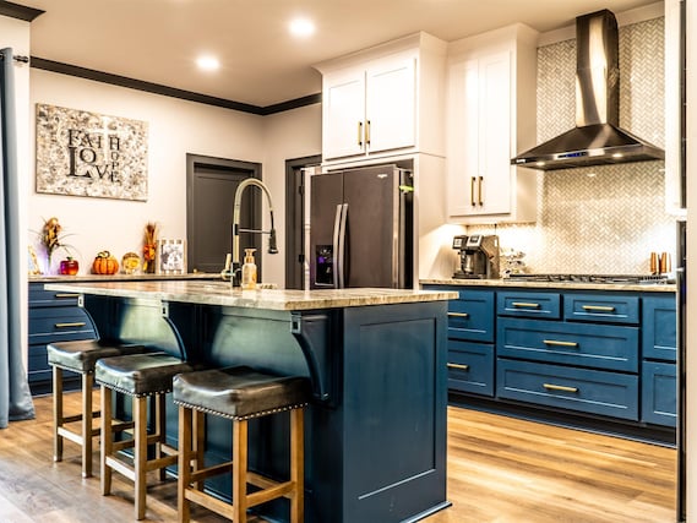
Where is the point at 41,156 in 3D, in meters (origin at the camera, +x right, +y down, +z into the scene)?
(-2.56, -0.88, 5.32)

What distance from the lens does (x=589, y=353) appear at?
12.4 feet

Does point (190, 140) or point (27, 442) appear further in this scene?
point (190, 140)

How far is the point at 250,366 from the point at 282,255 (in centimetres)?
419

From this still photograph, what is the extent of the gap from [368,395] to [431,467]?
521 mm

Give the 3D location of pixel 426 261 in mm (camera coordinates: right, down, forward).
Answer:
(589, 0, 4740)

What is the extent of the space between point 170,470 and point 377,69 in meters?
3.30

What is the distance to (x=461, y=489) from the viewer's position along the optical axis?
2819mm

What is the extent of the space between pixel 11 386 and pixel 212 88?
11.0ft

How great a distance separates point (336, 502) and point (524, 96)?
11.0ft

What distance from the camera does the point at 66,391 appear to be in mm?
5018

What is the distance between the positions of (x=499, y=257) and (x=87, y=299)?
2912mm

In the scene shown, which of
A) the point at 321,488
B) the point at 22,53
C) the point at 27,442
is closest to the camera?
the point at 321,488

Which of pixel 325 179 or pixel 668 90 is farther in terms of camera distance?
pixel 325 179

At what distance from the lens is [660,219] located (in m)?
4.09

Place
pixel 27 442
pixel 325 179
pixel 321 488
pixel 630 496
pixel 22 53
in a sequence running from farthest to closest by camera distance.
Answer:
pixel 325 179
pixel 22 53
pixel 27 442
pixel 630 496
pixel 321 488

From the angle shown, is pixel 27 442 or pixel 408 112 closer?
pixel 27 442

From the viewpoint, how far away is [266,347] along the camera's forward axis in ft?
8.32

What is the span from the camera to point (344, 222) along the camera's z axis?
4861 mm

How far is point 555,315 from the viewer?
12.8 ft

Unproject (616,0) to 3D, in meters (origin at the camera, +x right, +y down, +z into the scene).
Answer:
(1.70, -1.65, 3.98)

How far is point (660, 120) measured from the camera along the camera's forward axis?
4.11m

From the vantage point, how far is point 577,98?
167 inches
